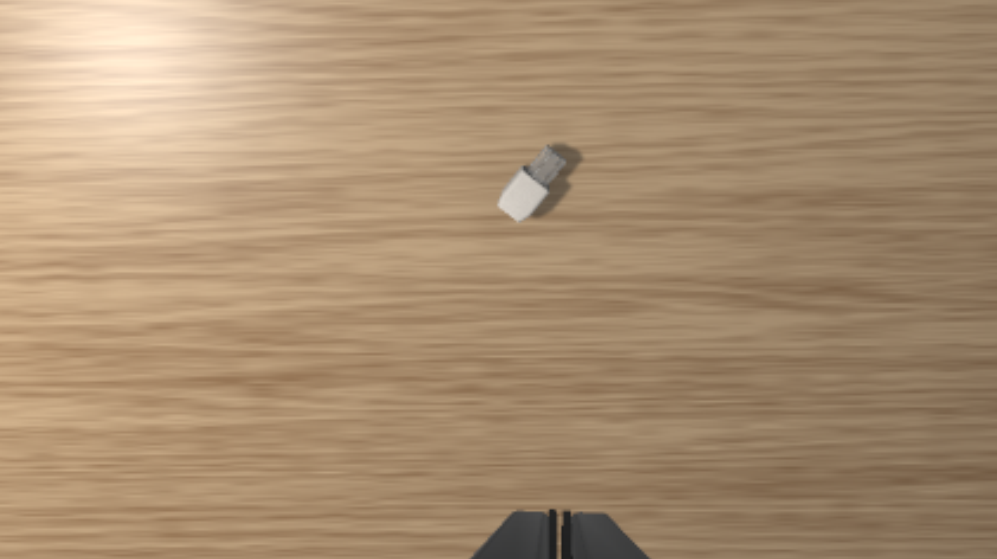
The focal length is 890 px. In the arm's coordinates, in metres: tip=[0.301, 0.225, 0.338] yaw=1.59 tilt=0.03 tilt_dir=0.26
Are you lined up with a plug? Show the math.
Plug: pixel (531, 185)
Where the gripper would land: (550, 167)
Offset right in the picture ≈ -0.008 m
Offset up in the picture ≈ -0.009 m
Picture right, in the arm's axes = (cos(yaw), sin(yaw)) = (cos(1.59), sin(1.59)) = (-0.019, 1.000)
Picture up, in the arm's axes = (-sin(yaw), cos(yaw)) = (-1.000, -0.019)
Move = offset right * picture right + offset up * picture up = -0.008 * (-0.019, 1.000) + (-0.009) * (-1.000, -0.019) = (0.009, -0.008) m
Target = tip + move = (0.301, 0.225) + (0.009, -0.008) = (0.310, 0.217) m
Distance to move = sqrt(0.009^2 + (-0.008)^2) = 0.012 m
Lined up (within 0.02 m)? 0.012 < 0.02, so yes
